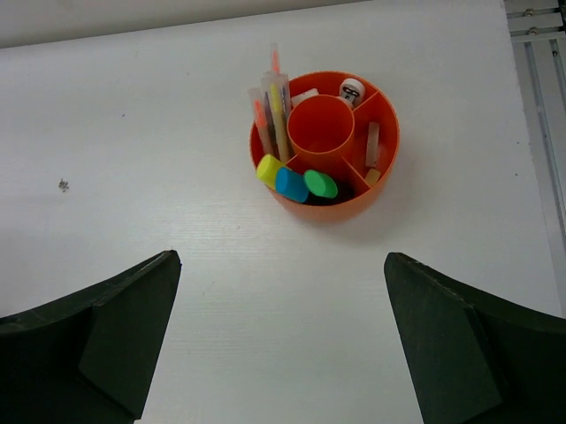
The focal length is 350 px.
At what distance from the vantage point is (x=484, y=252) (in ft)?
1.231

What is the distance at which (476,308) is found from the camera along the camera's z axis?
82mm

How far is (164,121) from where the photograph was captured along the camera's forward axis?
49.6cm

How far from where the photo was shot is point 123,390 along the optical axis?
9.9cm

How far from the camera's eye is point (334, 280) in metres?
0.396

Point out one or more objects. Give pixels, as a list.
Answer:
- orange round container (382, 162)

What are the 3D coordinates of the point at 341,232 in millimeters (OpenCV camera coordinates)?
(72, 26, 408)

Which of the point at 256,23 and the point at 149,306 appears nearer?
the point at 149,306

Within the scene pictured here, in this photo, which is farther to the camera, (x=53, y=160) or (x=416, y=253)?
(x=53, y=160)

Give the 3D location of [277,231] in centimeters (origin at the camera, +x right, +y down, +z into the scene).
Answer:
(-0.3, 2.6, 42.3)

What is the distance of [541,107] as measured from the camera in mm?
422

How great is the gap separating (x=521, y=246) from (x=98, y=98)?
1.962 ft

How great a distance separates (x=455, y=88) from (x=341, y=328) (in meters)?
0.322

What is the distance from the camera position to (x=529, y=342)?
0.061m

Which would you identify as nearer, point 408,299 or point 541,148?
point 408,299

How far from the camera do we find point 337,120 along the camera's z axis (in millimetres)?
355

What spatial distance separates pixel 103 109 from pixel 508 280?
57.6 centimetres

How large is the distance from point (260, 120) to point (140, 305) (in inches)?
10.80
